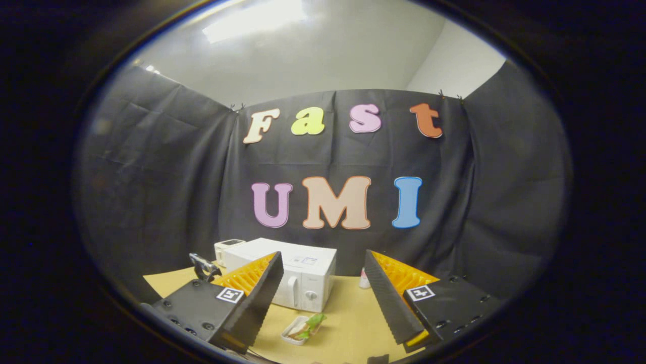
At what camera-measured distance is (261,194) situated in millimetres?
993

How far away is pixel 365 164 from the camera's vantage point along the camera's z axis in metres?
0.860

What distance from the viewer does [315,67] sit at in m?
1.522

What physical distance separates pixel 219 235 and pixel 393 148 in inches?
54.69

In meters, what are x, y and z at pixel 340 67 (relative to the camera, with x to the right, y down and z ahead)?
(0.201, -1.715, 1.546)

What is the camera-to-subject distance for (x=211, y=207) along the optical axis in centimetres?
96.4

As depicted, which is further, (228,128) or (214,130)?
(228,128)

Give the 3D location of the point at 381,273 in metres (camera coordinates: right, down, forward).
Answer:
(0.042, 0.074, 0.100)

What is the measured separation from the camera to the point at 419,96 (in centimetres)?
84.2

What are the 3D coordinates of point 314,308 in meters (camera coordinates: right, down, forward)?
(-0.039, 0.493, 0.422)

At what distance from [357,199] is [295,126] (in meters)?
0.670

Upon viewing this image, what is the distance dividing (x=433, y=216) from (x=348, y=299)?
2.107 ft

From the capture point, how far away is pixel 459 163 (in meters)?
0.699

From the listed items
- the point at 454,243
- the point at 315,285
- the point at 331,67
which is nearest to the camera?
the point at 315,285

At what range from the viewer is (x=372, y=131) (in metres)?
0.882

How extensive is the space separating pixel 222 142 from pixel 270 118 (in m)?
0.437

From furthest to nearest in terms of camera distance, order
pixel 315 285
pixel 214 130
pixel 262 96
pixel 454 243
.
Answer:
pixel 262 96 → pixel 214 130 → pixel 454 243 → pixel 315 285

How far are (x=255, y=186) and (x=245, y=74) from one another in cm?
162.9

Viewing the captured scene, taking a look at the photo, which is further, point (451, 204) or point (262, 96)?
point (262, 96)

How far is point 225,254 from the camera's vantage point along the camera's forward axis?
53.9 centimetres

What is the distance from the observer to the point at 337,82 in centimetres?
172.9

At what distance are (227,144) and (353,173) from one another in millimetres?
1019

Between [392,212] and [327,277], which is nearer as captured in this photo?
[327,277]
